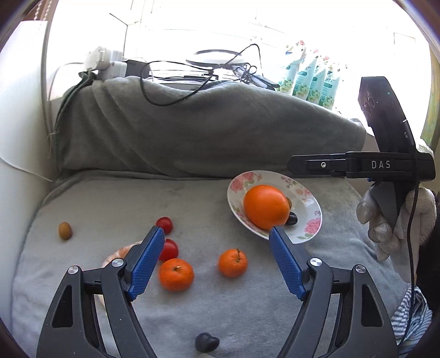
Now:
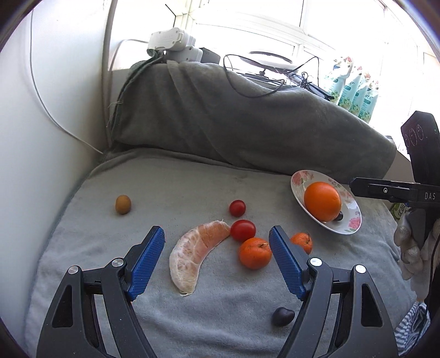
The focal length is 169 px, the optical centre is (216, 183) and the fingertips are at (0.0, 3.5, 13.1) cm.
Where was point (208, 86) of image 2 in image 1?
[127, 101]
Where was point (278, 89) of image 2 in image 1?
[200, 88]
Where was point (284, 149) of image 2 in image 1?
[221, 153]
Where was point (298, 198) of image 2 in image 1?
[233, 208]
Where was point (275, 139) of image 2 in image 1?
[208, 143]
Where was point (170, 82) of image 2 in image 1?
[95, 104]
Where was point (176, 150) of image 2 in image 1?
[114, 169]
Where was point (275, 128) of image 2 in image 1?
[204, 132]
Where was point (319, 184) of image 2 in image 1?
[259, 188]
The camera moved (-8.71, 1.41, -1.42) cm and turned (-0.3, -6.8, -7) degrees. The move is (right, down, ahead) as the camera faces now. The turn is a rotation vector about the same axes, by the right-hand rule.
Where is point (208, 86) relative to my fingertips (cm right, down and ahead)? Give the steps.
Match in image 1: (127, 101)
Lens distortion: too large to triangulate
Depth by eye ≈ 25.2 cm
Right of the camera ≈ -1.4 cm
Down from the camera ≈ -16.2 cm
From the fingertips = (right, down, depth) - fingertips = (-1.4, -16.2, 25.2) - (0.0, 3.5, 13.1) = (-1.4, -19.7, 12.1) cm
Between the fingers? no
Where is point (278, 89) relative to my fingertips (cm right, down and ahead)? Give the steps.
Match in image 1: (200, 88)
Lens distortion: too large to triangulate
Depth by eye ≈ 24.8 cm
Right of the camera ≈ 10.6 cm
Down from the camera ≈ -16.3 cm
From the fingertips = (right, down, depth) - fingertips = (10.6, -16.3, 24.8) - (0.0, 3.5, 13.1) = (10.6, -19.8, 11.7) cm
Between the fingers? no
